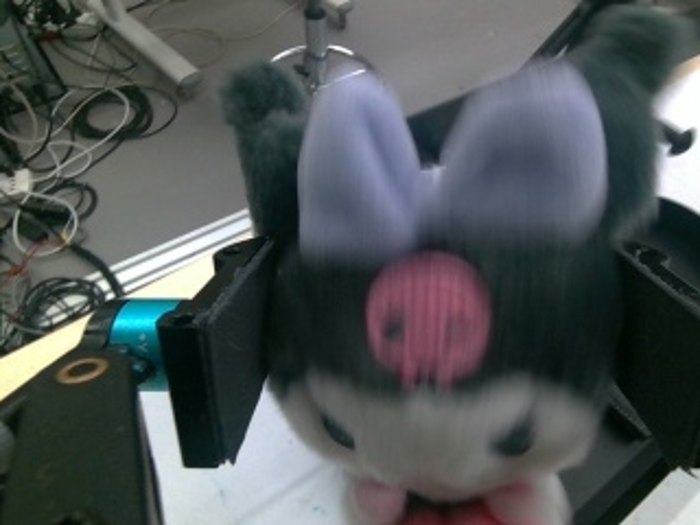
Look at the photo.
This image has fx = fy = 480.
depth reading for the dark grey plush toy at (442, 318) (cm): 8.4
true distance the point at (12, 77) to the dark grey plush toy at (442, 318) (cm): 152.7
distance camera to the point at (40, 348) (cm): 32.0
depth to the point at (160, 246) (cm): 112.0
Euclidean distance the point at (173, 114) to the point at (40, 348) (cm): 116.3
closer one (the point at (12, 77), the point at (281, 502)): point at (281, 502)
nearest to cam (the point at (12, 108)|the point at (694, 394)): point at (694, 394)
